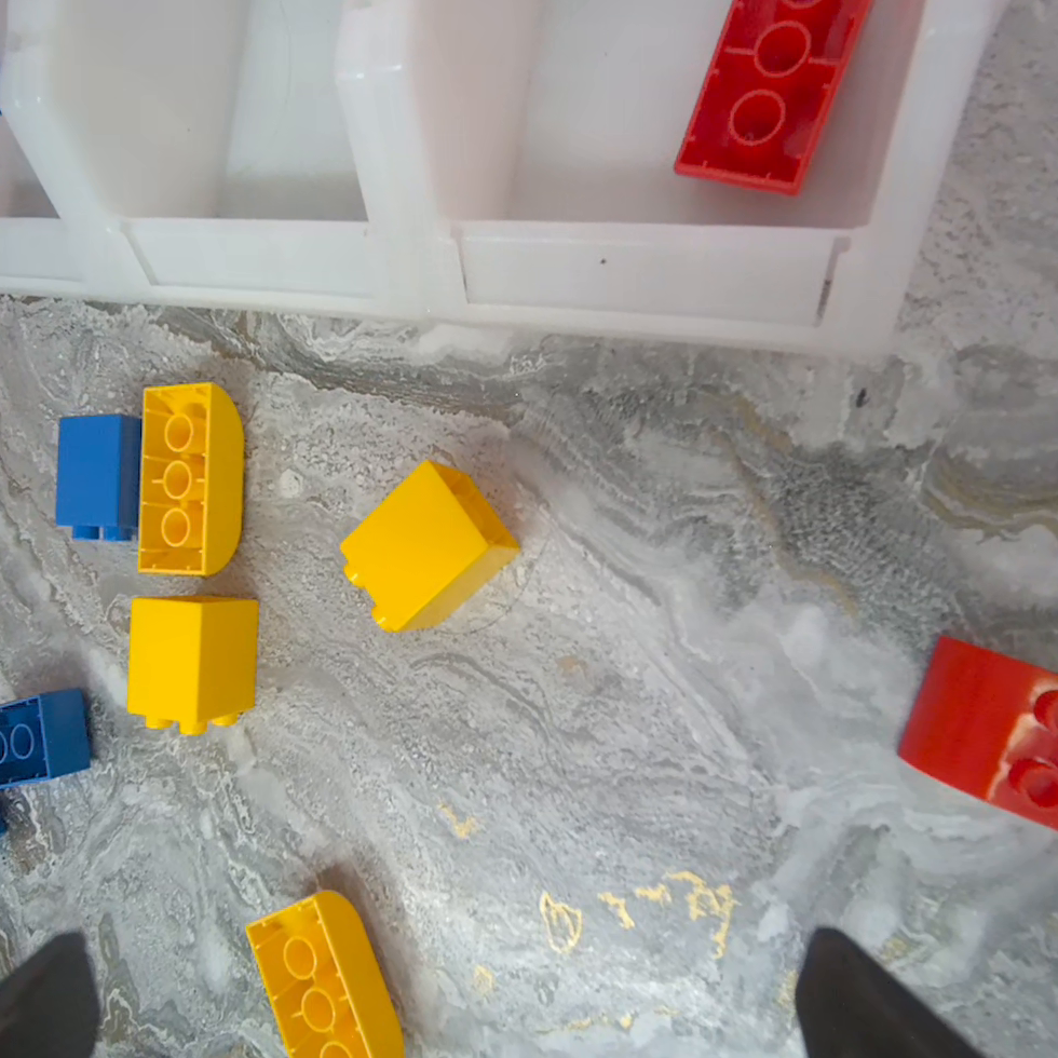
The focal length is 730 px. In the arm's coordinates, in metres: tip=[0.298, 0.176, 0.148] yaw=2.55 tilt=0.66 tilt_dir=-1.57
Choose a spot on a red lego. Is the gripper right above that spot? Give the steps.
Red lego: at (1028, 738)
Going straight down, the gripper lands at: (618, 772)
Offset right in the picture ≈ 0.096 m
Offset up in the picture ≈ 0.019 m
Picture right, in the arm's axes = (cos(yaw), sin(yaw)) = (cos(2.55), sin(2.55)) = (-0.830, 0.558)
Picture up, in the arm's axes = (-sin(yaw), cos(yaw)) = (-0.558, -0.830)
Move = offset right × picture right + offset up × picture up = 0.096 × (-0.830, 0.558) + 0.019 × (-0.558, -0.830) = (-0.090, 0.038) m
Target = tip + move = (0.298, 0.176) + (-0.090, 0.038) = (0.208, 0.214) m
Distance to move = √((-0.090)² + 0.038²) = 0.098 m
Lined up (within 0.02 m)? 0.098 ≥ 0.02, so no
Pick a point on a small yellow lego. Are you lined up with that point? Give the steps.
Small yellow lego: at (192, 635)
Going straight down, the gripper lands at: (618, 772)
Offset right in the picture ≈ -0.137 m
Offset up in the picture ≈ 0.038 m
Picture right, in the arm's axes = (cos(yaw), sin(yaw)) = (cos(2.55), sin(2.55)) = (-0.830, 0.558)
Picture up, in the arm's axes = (-sin(yaw), cos(yaw)) = (-0.558, -0.830)
Move = offset right × picture right + offset up × picture up = -0.137 × (-0.830, 0.558) + 0.038 × (-0.558, -0.830) = (0.093, -0.108) m
Target = tip + move = (0.298, 0.176) + (0.093, -0.108) = (0.391, 0.068) m
Distance to move = √(0.093² + (-0.108)²) = 0.143 m
Lined up (within 0.02 m)? 0.143 ≥ 0.02, so no
